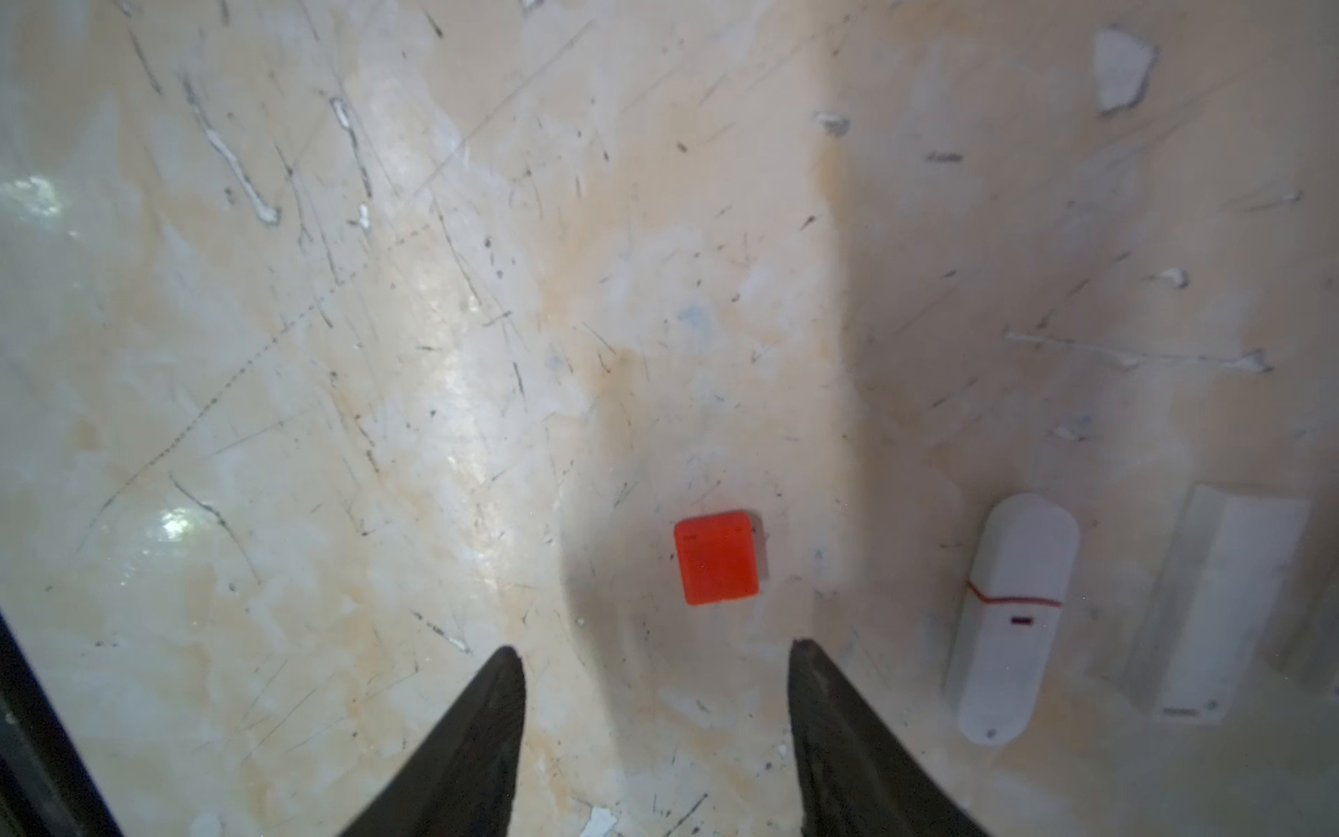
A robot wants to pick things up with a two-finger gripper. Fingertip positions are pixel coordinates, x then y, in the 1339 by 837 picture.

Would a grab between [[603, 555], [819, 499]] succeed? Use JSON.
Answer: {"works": true}

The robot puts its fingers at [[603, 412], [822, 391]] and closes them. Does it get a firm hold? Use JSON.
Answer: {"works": false, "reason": "misses"}

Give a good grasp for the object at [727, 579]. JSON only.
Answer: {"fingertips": [[632, 568], [799, 532]]}

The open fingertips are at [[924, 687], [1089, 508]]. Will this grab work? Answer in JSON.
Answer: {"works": false, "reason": "slips"}

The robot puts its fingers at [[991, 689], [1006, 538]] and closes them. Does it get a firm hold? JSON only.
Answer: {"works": false, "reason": "too_narrow"}

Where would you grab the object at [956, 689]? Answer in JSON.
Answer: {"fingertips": [[915, 616], [1082, 619]]}

